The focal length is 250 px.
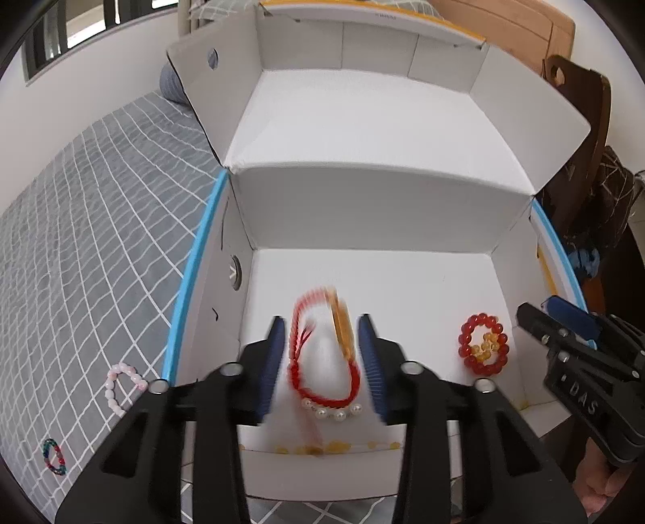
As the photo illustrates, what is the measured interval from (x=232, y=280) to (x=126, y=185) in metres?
0.431

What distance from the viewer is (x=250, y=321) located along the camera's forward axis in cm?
24.1

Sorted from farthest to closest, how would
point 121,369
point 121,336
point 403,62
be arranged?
point 403,62 > point 121,336 > point 121,369

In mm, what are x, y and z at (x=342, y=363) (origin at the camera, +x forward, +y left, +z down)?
(221, -20, 93)

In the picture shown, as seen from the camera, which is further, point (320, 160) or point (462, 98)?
point (462, 98)

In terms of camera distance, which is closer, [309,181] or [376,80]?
[309,181]

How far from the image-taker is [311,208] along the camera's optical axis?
0.236 metres

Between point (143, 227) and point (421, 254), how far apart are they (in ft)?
1.372

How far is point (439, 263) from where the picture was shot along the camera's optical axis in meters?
0.287

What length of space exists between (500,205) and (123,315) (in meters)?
0.465

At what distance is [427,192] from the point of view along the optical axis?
0.216 meters

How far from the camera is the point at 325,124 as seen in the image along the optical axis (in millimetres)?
215

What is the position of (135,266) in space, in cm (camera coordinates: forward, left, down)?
(27.7, 25.9, 0.2)

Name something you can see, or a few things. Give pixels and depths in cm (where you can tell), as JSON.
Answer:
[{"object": "white box", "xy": [362, 210], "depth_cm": 23.8}, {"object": "pink bracelet", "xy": [121, 387]}, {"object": "bedspread", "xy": [80, 242]}, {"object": "red cord bracelet", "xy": [322, 363]}]

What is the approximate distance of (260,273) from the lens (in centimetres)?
27.2

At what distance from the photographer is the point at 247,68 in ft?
0.704

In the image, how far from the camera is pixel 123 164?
453mm

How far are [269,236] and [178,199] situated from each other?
21.9 centimetres
